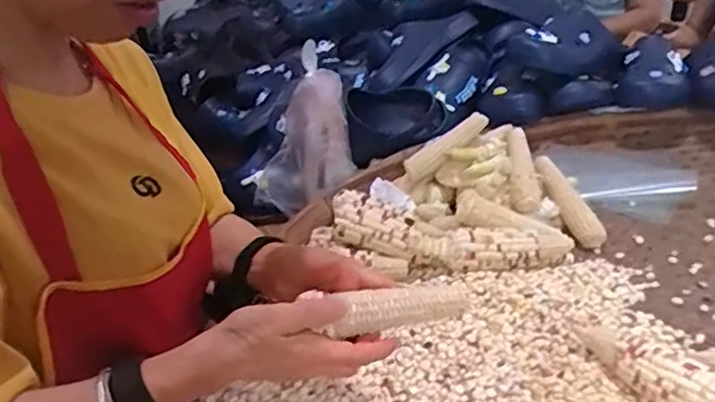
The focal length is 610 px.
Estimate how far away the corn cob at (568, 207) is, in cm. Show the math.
Edges: (534, 159), (600, 246)
Physical size ~ 15.5 cm
Apparent size = sqrt((600 - 534)**2 + (246 - 159)**2) = 109 px
Depth = focal length * physical size / apparent size = 610 * 15.5 / 109 = 86.7 cm
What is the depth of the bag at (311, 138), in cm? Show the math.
Edges: (313, 40), (256, 205)
Physical size ~ 27.0 cm
Apparent size = sqrt((313 - 256)**2 + (205 - 40)**2) = 175 px
Depth = focal length * physical size / apparent size = 610 * 27.0 / 175 = 94.1 cm
